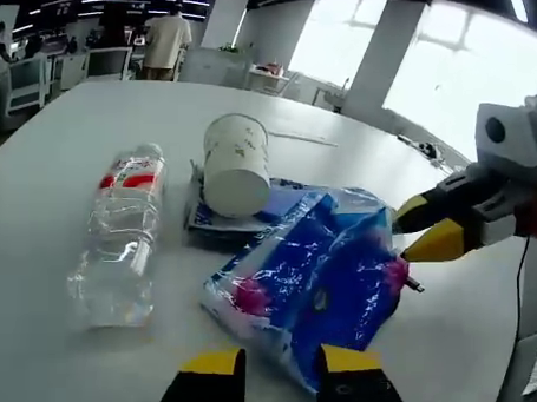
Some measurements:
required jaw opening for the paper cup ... 0.05 m
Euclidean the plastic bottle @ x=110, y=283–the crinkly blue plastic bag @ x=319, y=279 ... 0.12 m
